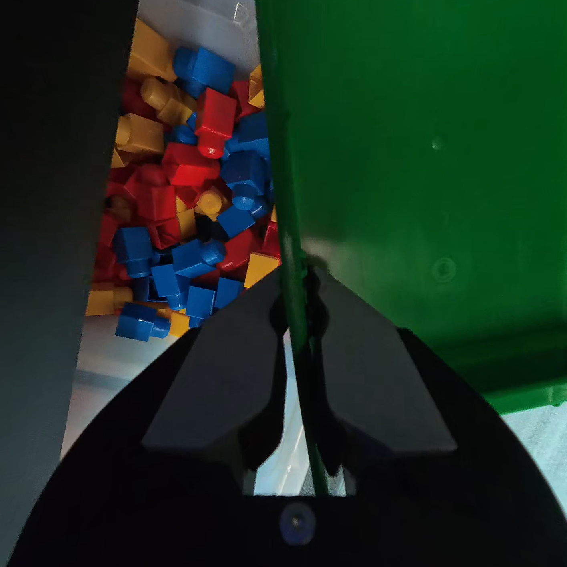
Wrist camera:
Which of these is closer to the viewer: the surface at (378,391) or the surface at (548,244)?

the surface at (378,391)

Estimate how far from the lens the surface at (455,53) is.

16.5 centimeters

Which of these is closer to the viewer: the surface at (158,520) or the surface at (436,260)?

the surface at (158,520)

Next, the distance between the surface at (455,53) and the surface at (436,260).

10.5 centimeters

